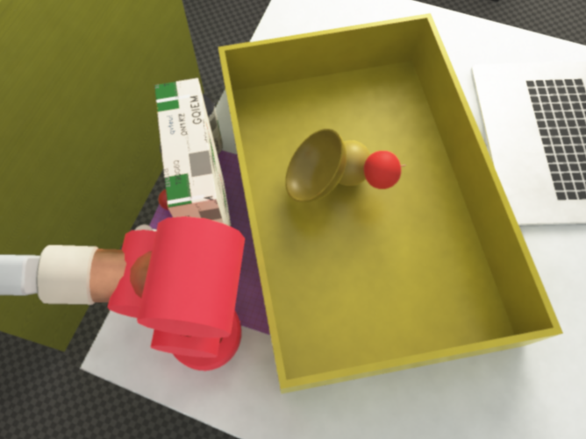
Prompt: Distance between the bowl at pixel (316, 166) and the laptop at pixel (581, 130) please
A: 331 mm
B: 514 mm
Response: B: 514 mm

Prompt: If you measured straight from the spot at (369, 108) to the box at pixel (189, 153) with a ruler, what would you get?
A: 233 mm
B: 110 mm
C: 52 mm
D: 494 mm
Response: D: 494 mm

Prompt: Depth reading at the box at pixel (189, 153)?
A: 594 mm
B: 1197 mm
Response: A: 594 mm

